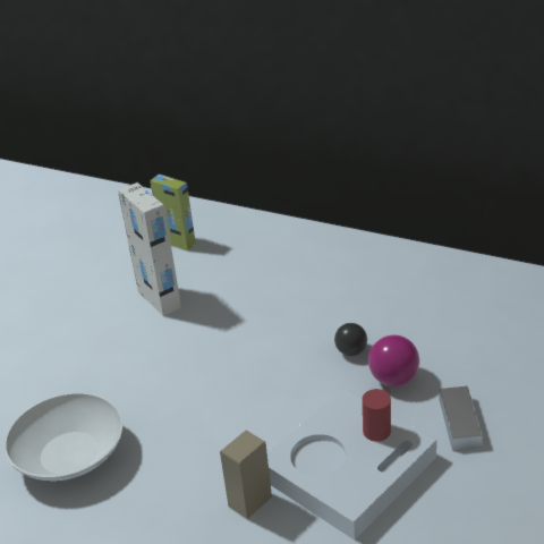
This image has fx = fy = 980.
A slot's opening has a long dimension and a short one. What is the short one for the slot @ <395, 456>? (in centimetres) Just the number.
1.0
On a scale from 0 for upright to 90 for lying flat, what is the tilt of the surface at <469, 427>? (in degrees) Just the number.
90
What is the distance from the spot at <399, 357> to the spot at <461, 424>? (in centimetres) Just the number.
9.0
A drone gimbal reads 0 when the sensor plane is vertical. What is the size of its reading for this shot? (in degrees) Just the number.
36
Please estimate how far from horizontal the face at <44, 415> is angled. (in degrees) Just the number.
49
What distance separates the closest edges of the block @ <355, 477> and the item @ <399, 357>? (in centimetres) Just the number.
3.4
